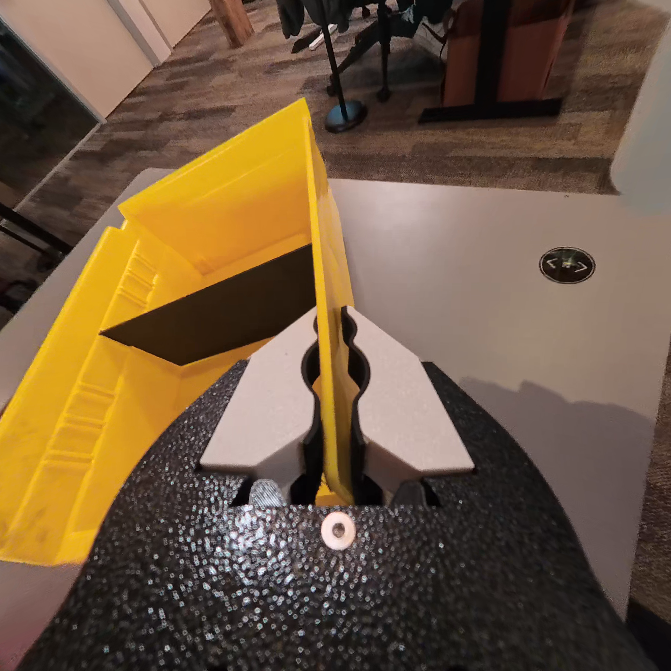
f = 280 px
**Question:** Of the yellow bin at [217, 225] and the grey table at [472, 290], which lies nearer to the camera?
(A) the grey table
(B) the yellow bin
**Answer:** (A) the grey table

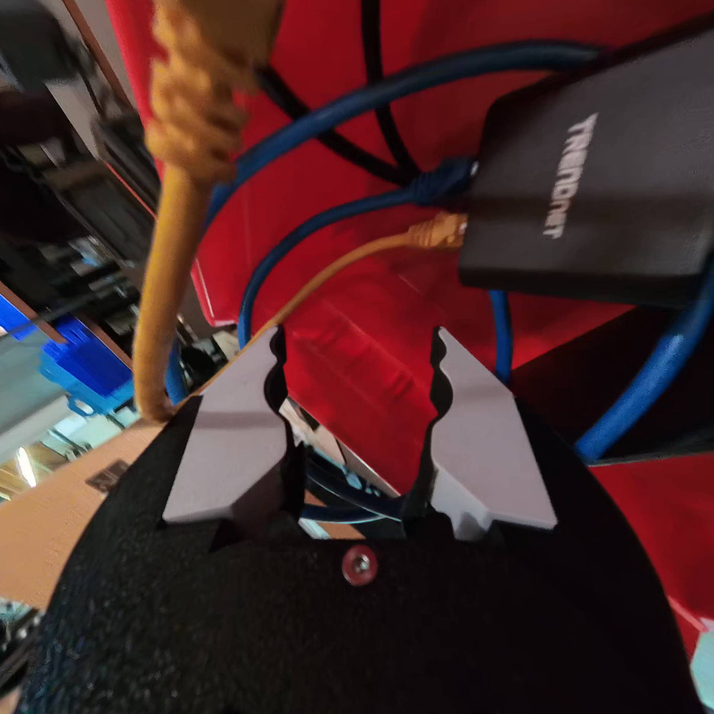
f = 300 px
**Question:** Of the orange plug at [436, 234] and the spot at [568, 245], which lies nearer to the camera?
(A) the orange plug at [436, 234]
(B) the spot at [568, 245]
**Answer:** (B) the spot at [568, 245]

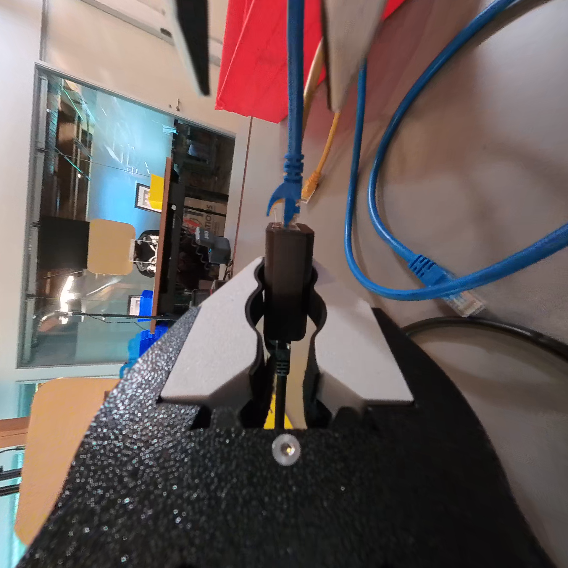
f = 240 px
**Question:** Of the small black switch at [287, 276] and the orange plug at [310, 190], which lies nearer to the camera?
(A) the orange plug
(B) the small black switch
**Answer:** (B) the small black switch

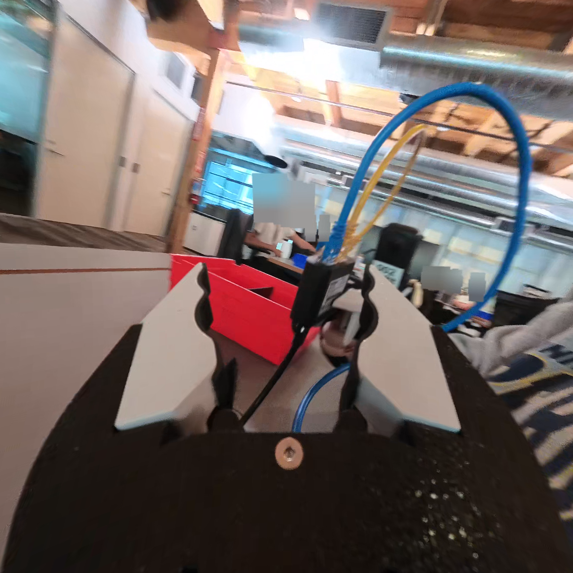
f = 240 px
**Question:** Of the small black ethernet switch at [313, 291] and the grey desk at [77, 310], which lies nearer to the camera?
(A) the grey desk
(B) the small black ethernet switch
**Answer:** (B) the small black ethernet switch

